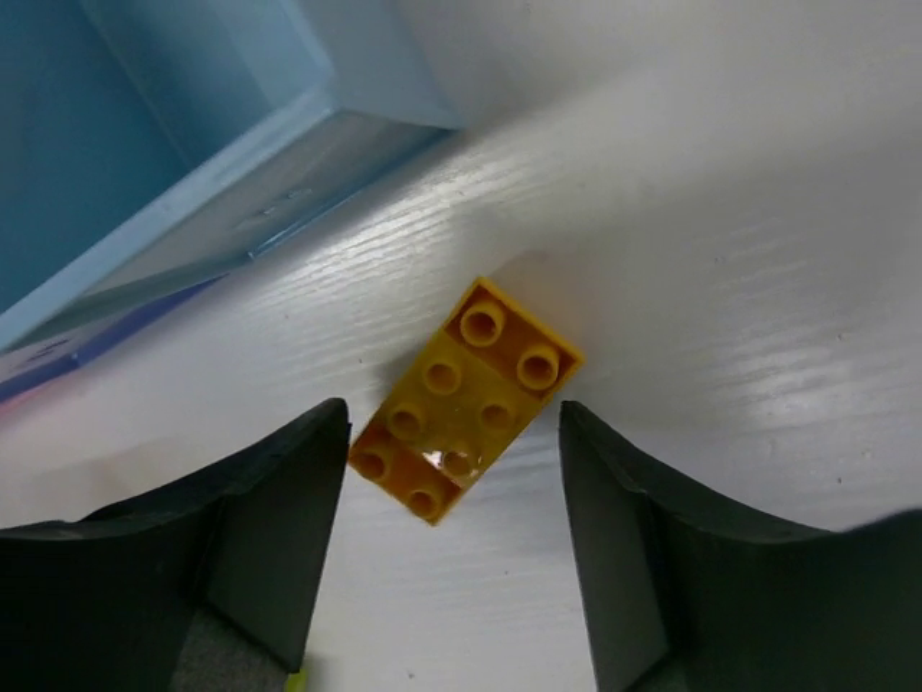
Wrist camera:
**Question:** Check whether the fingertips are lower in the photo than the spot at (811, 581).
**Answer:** No.

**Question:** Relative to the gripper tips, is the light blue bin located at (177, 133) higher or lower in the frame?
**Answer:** In the frame, the light blue bin located at (177, 133) appears higher than the gripper tips.

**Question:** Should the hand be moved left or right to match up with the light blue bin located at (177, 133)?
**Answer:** Left, I think.

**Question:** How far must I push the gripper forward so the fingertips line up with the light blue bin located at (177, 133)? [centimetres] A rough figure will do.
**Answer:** Roughly 5 centimetres ahead of the tips.

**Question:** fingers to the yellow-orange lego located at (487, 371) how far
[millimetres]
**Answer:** It measures 23 millimetres.

